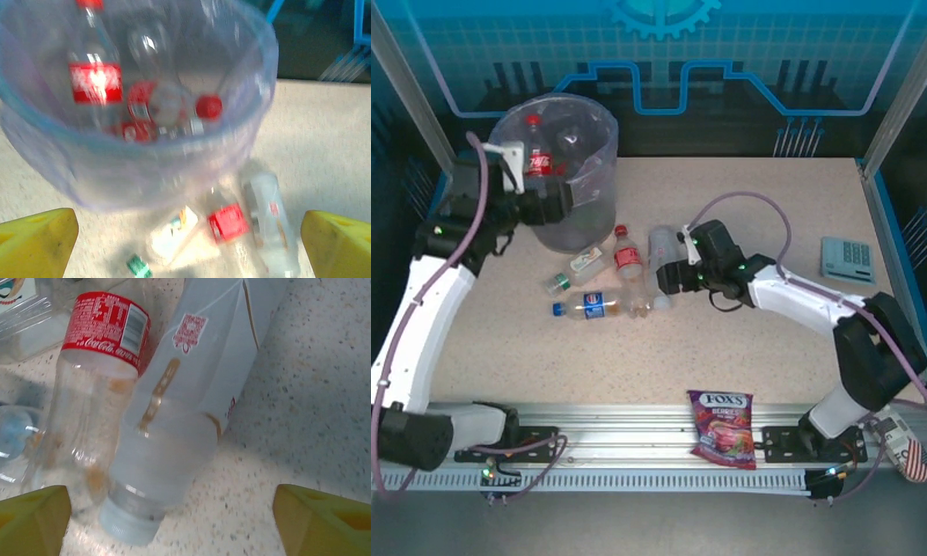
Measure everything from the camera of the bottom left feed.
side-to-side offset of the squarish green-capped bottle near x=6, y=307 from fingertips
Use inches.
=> Left: 5.3in
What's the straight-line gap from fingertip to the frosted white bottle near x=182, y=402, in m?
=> Around 0.059m
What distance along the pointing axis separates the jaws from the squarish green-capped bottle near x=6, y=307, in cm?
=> Around 15.0cm
